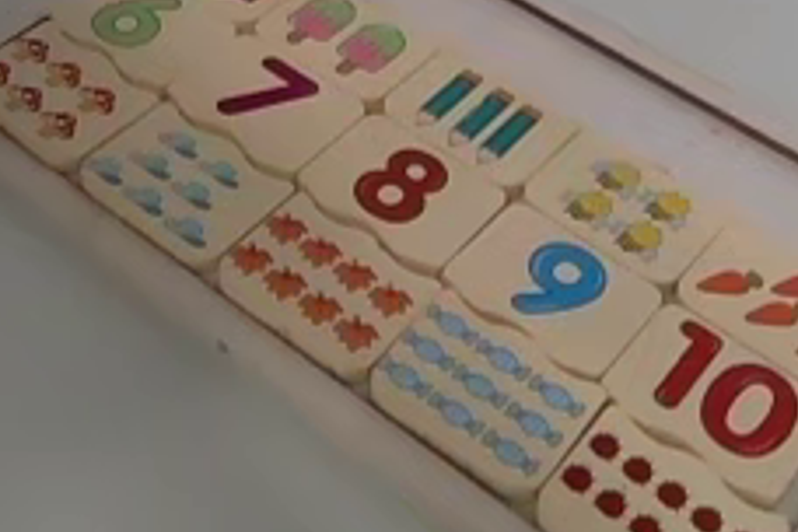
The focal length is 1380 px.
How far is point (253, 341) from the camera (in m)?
0.247
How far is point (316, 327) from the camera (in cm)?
24.9
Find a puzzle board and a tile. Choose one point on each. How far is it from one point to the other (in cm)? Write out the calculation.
Puzzle board: pixel (572, 299), depth ≈ 25.7 cm
Tile: pixel (463, 379), depth ≈ 24.3 cm
Offset in the image plane ≈ 2.5 cm
Depth offset = 25.7 - 24.3 = 1.4 cm
Distance = sqrt(offset in the image plane^2 + depth offset^2) = sqrt(2.5^2 + 1.4^2) = 2.9 cm
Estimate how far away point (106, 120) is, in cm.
28.3
